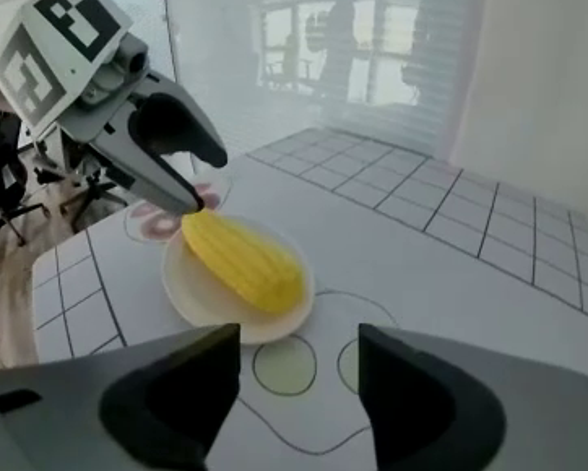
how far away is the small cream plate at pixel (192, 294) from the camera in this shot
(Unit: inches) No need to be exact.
8 in.
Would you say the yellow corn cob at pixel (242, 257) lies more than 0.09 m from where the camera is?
yes
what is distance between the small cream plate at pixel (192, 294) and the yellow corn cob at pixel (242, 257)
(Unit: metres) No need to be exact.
The distance is about 0.07 m.
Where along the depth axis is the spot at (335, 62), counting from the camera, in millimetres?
I'd estimate 437 mm.
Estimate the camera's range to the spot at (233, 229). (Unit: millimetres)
It's about 213 mm away.
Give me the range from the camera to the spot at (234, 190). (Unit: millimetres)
About 355 mm.
